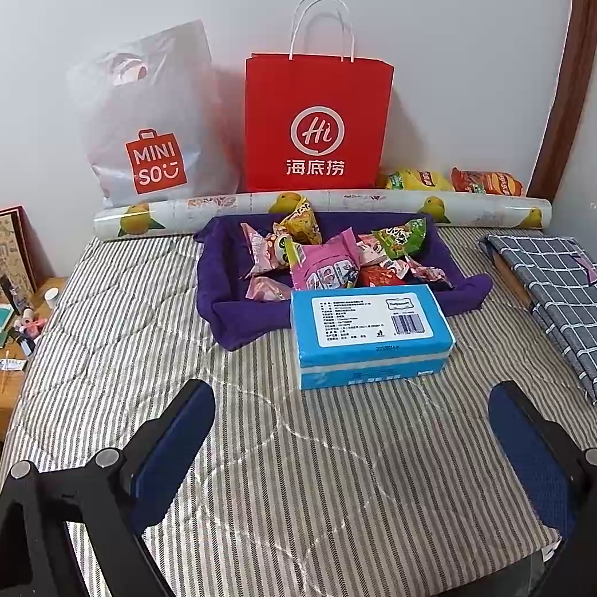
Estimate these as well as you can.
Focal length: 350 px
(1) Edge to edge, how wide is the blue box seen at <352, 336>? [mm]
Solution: Approximately 98 millimetres
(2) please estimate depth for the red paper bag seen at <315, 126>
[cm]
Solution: Approximately 50.6 centimetres
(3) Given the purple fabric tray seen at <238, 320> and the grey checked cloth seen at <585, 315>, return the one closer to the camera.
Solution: The purple fabric tray
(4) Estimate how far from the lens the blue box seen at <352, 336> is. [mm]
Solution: Approximately 328 millimetres
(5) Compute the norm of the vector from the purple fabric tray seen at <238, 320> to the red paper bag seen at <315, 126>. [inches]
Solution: Approximately 12.7 inches
